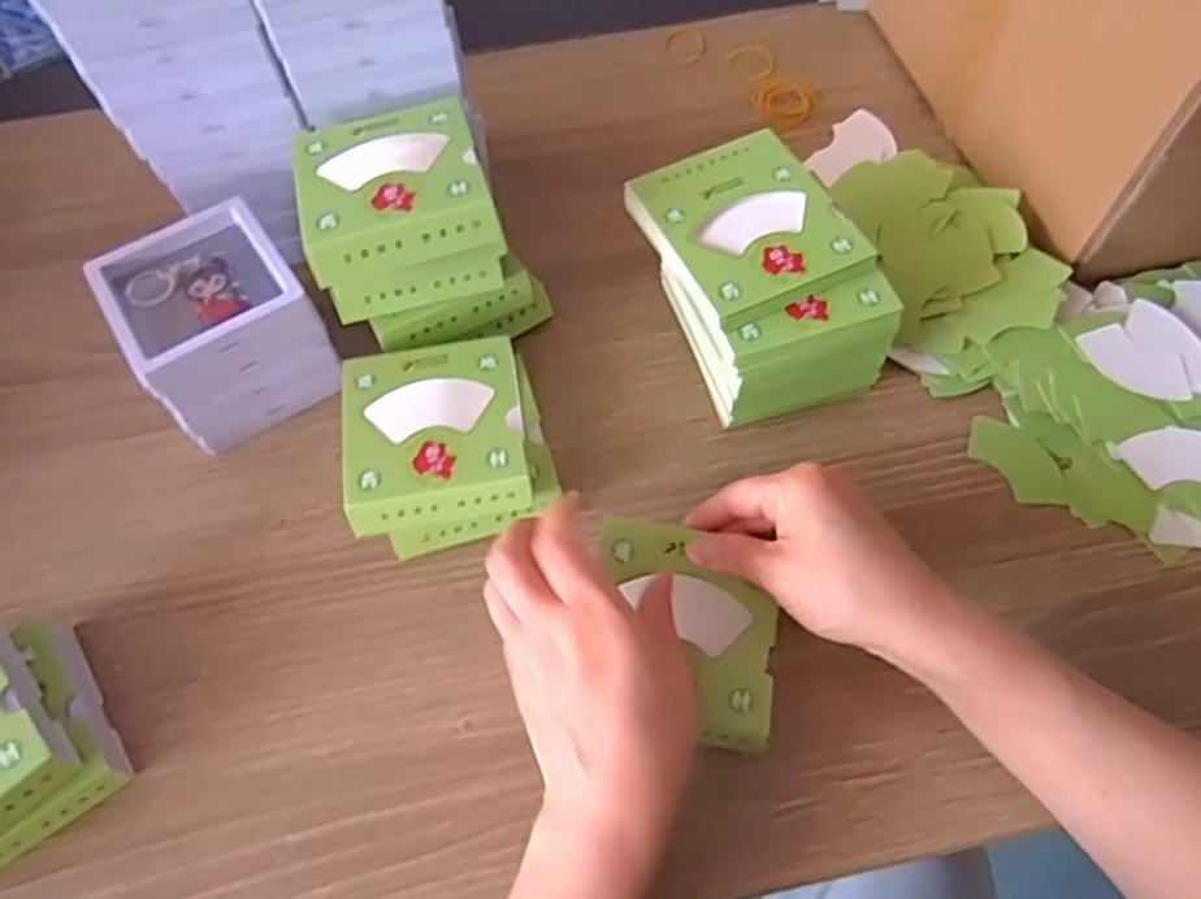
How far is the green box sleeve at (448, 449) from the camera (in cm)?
42.2
